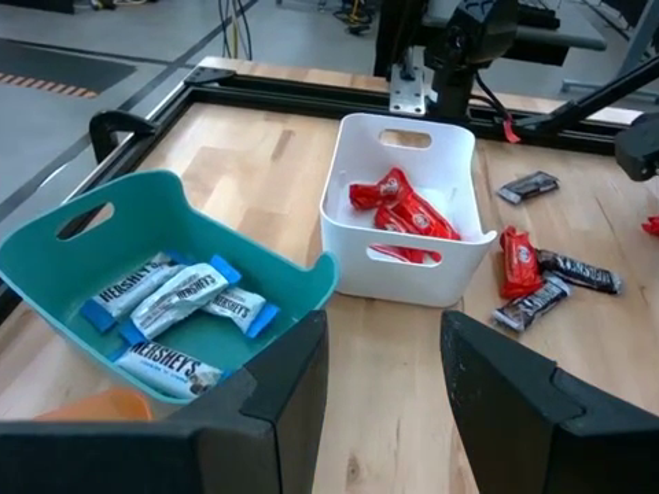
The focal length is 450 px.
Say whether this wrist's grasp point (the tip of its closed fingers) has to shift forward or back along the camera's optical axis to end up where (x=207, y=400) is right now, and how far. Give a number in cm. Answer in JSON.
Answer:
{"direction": "back", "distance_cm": 4.5}

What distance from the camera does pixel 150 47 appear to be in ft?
10.142

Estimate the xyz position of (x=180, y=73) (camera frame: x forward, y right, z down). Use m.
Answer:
(2.818, -0.930, -1.088)

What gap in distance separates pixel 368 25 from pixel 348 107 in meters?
3.515

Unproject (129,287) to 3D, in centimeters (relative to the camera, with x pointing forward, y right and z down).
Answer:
(35.6, -15.7, 3.2)

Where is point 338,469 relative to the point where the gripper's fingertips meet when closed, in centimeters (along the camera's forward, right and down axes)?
(16.7, -0.8, 11.9)

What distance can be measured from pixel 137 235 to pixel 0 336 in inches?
4.74

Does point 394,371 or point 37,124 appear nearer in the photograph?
point 394,371

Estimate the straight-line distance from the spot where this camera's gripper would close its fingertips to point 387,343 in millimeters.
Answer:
250

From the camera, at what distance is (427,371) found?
333mm

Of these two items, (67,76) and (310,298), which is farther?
(67,76)

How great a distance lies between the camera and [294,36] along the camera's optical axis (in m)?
3.428

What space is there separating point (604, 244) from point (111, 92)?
9.004 feet

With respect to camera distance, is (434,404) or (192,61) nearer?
(434,404)

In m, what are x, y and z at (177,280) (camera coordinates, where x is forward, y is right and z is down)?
(0.345, -0.116, 0.026)

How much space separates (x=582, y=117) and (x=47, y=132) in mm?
2391

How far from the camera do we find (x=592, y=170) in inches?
22.60

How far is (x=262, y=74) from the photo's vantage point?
70.3 centimetres

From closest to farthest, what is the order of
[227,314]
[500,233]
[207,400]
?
[207,400], [227,314], [500,233]

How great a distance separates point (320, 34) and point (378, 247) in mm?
3560

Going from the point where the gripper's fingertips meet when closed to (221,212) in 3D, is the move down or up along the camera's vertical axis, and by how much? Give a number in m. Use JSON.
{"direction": "up", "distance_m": 0.056}

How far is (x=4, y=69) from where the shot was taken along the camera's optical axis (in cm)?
269.3

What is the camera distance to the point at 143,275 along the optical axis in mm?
364

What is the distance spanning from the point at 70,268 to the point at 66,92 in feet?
8.783

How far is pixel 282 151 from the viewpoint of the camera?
55.9cm

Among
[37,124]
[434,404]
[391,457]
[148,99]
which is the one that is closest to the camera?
[391,457]

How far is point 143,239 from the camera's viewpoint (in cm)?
38.1
